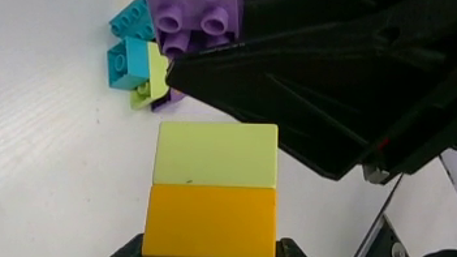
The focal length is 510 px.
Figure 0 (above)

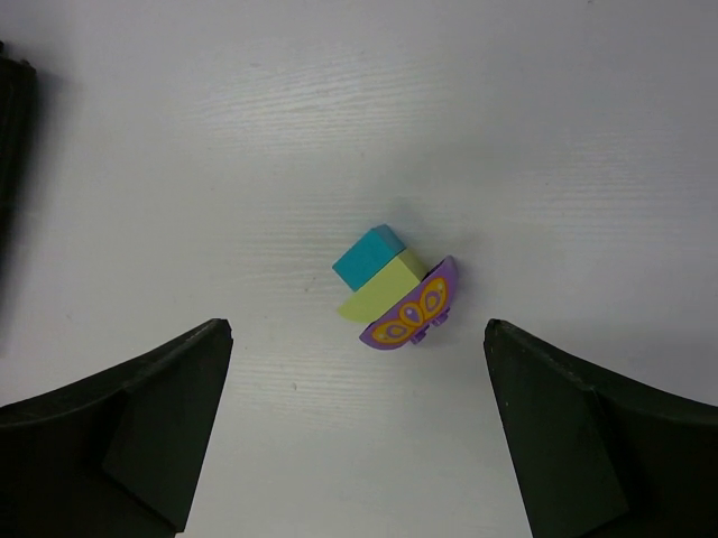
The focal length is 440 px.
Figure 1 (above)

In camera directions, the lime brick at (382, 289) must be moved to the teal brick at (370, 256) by 0.6 cm left, 1.8 cm up and 0.1 cm back.
